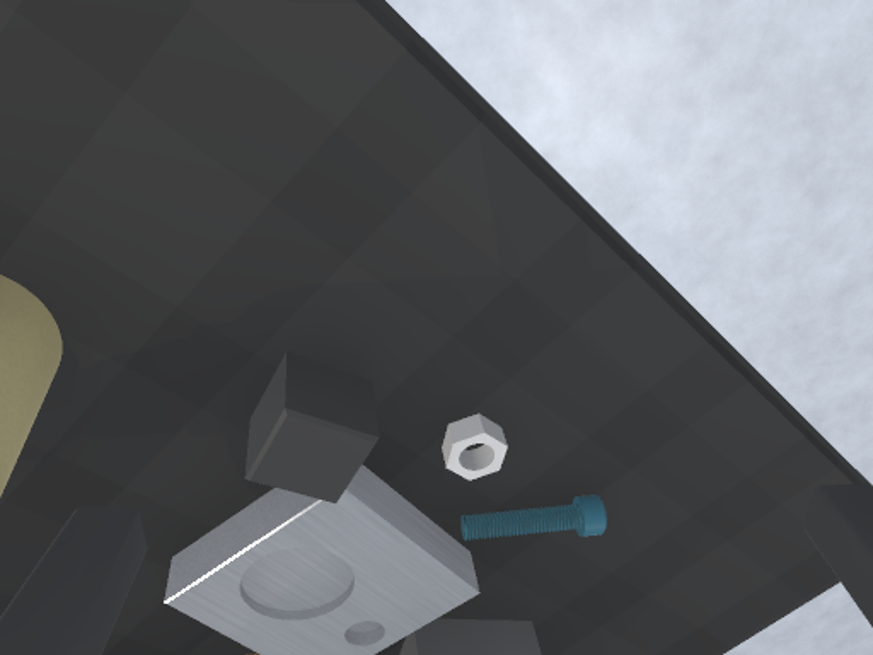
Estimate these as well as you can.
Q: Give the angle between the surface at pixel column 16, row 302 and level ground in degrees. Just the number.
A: 90
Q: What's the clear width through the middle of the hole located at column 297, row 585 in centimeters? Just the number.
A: 3.3
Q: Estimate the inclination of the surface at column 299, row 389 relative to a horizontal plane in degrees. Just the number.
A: 90
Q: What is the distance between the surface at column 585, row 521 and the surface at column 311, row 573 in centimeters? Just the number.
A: 8.5
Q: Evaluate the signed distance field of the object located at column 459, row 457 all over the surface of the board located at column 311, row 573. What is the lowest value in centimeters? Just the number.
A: 2.1
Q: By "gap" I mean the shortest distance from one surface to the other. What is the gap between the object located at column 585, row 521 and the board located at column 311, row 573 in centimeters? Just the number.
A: 0.6
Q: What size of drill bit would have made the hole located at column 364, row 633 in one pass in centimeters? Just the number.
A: 1.3
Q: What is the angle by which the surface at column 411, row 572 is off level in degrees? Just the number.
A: 0
